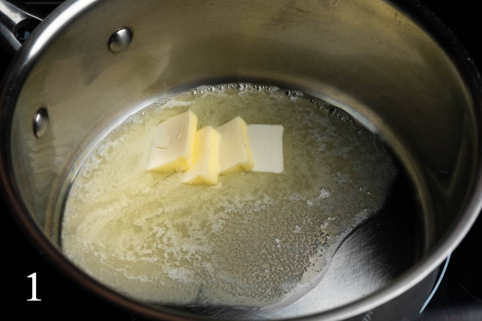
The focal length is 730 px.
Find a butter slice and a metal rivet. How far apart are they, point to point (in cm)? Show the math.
Butter slice: pixel (174, 144), depth ≈ 33.9 cm
Metal rivet: pixel (40, 122), depth ≈ 31.5 cm
Gap across the image ≈ 5.6 cm
Depth gap = 33.9 - 31.5 = 2.4 cm
Straight-line distance = √(gap across the image² + depth gap²) = √(5.6² + 2.4²) = 6.1 cm
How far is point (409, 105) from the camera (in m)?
0.35
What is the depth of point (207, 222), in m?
0.33
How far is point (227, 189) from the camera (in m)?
0.34
